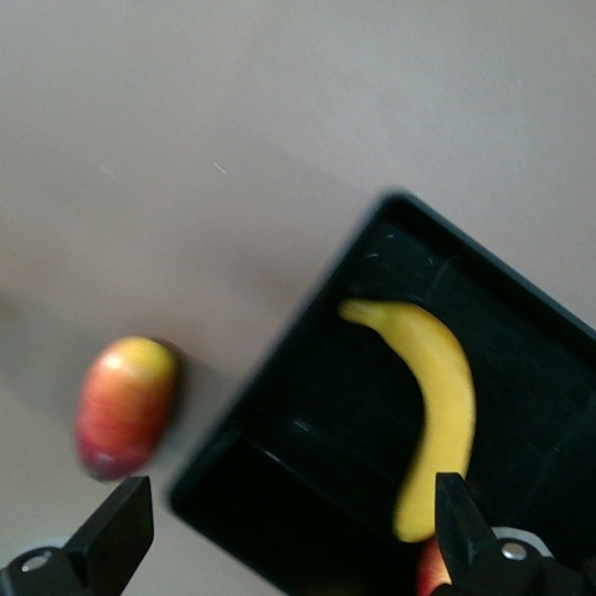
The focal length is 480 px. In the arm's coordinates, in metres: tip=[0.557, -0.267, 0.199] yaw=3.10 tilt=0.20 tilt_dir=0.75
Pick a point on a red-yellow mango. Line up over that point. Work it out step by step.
Red-yellow mango: at (123, 405)
Where the gripper would land: (350, 324)
Offset right in the image: about -0.161 m
Offset up in the image: about -0.050 m
Image right, in the arm's axes = (cos(yaw), sin(yaw)) = (cos(3.10), sin(3.10)) = (-0.999, 0.042)
Image up, in the arm's axes = (-sin(yaw), cos(yaw)) = (-0.042, -0.999)
Move = offset right * image right + offset up * image up = -0.161 * (-0.999, 0.042) + (-0.050) * (-0.042, -0.999) = (0.163, 0.043) m
Goal = tip + move = (0.557, -0.267) + (0.163, 0.043) = (0.720, -0.224) m
Distance to move = sqrt(0.163^2 + 0.043^2) = 0.169 m
Lined up before the move (within 0.02 m)? 0.169 >= 0.02, so no
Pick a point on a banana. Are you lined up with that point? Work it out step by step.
Banana: at (440, 397)
Where the gripper would land: (350, 324)
Offset right in the image: about 0.064 m
Offset up in the image: about -0.039 m
Image right, in the arm's axes = (cos(yaw), sin(yaw)) = (cos(3.10), sin(3.10)) = (-0.999, 0.042)
Image up, in the arm's axes = (-sin(yaw), cos(yaw)) = (-0.042, -0.999)
Move = offset right * image right + offset up * image up = 0.064 * (-0.999, 0.042) + (-0.039) * (-0.042, -0.999) = (-0.062, 0.042) m
Goal = tip + move = (0.557, -0.267) + (-0.062, 0.042) = (0.495, -0.225) m
Distance to move = sqrt((-0.062)^2 + 0.042^2) = 0.075 m
Lined up (within 0.02 m)? 0.075 >= 0.02, so no
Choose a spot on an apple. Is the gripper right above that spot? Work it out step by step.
Apple: at (430, 574)
Where the gripper would land: (350, 324)
Offset right in the image: about 0.061 m
Offset up in the image: about -0.173 m
Image right, in the arm's axes = (cos(yaw), sin(yaw)) = (cos(3.10), sin(3.10)) = (-0.999, 0.042)
Image up, in the arm's axes = (-sin(yaw), cos(yaw)) = (-0.042, -0.999)
Move = offset right * image right + offset up * image up = 0.061 * (-0.999, 0.042) + (-0.173) * (-0.042, -0.999) = (-0.054, 0.175) m
Goal = tip + move = (0.557, -0.267) + (-0.054, 0.175) = (0.503, -0.092) m
Distance to move = sqrt((-0.054)^2 + 0.175^2) = 0.183 m
Lined up (within 0.02 m)? 0.183 >= 0.02, so no
